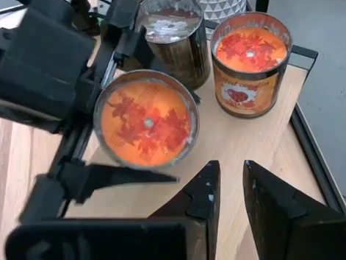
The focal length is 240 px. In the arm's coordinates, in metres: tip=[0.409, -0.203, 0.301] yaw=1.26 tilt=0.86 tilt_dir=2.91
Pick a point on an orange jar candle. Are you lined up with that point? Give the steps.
Orange jar candle: at (147, 121)
Where the gripper would land, going straight down: (231, 217)
Offset right in the picture ≈ -0.067 m
Offset up in the picture ≈ 0.066 m
Picture right, in the arm's axes = (cos(yaw), sin(yaw)) = (cos(1.26), sin(1.26)) = (0.306, 0.952)
Picture up, in the arm's axes = (-sin(yaw), cos(yaw)) = (-0.952, 0.306)
Move = offset right × picture right + offset up × picture up = -0.067 × (0.306, 0.952) + 0.066 × (-0.952, 0.306) = (-0.083, -0.044) m
Goal = tip + move = (0.409, -0.203) + (-0.083, -0.044) = (0.326, -0.247) m
Length of the move = √((-0.083)² + (-0.044)²) = 0.094 m
Lined up (within 0.02 m)? 0.094 ≥ 0.02, so no
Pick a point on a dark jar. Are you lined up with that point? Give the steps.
Dark jar: at (173, 39)
Where the gripper would land, going straight down: (231, 217)
Offset right in the picture ≈ -0.049 m
Offset up in the picture ≈ 0.153 m
Picture right, in the arm's axes = (cos(yaw), sin(yaw)) = (cos(1.26), sin(1.26)) = (0.306, 0.952)
Picture up, in the arm's axes = (-sin(yaw), cos(yaw)) = (-0.952, 0.306)
Move = offset right × picture right + offset up × picture up = -0.049 × (0.306, 0.952) + 0.153 × (-0.952, 0.306) = (-0.161, 0.000) m
Goal = tip + move = (0.409, -0.203) + (-0.161, 0.000) = (0.248, -0.203) m
Length of the move = √((-0.161)² + 0.000²) = 0.161 m
Lined up (within 0.02 m)? 0.161 ≥ 0.02, so no
